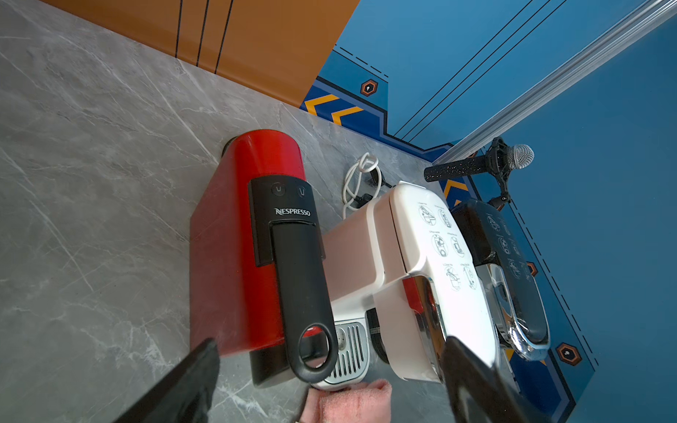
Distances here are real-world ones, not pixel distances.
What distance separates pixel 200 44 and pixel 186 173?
0.276m

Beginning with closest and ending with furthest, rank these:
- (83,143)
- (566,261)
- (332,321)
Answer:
1. (332,321)
2. (83,143)
3. (566,261)

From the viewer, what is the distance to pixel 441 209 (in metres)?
0.296

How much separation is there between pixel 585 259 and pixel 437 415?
0.513 m

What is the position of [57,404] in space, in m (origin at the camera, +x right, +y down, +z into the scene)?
(-0.258, 0.166, 0.219)

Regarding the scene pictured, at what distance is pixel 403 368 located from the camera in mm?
252

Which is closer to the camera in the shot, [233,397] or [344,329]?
[233,397]

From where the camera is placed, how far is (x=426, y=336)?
228 mm

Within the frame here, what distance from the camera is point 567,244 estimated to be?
0.647m

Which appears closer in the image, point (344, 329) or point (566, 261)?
point (344, 329)

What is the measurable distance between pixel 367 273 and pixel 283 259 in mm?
121

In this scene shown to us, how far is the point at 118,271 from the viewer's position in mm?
283

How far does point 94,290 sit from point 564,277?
93.1 cm

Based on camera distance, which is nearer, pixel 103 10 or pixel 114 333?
pixel 114 333

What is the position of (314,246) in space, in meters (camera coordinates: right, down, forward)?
(-0.021, 0.028, 0.211)

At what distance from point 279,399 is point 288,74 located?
0.580 meters

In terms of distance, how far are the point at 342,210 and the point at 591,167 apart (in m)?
0.637

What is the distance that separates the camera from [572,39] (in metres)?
0.615

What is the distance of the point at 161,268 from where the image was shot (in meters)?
0.309

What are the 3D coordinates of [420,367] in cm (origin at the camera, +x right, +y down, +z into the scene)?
(7.8, 14.0, 23.9)

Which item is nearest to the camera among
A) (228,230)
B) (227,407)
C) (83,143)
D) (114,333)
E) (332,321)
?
(332,321)

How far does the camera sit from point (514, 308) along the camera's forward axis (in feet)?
0.976

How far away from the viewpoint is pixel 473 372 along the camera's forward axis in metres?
0.076
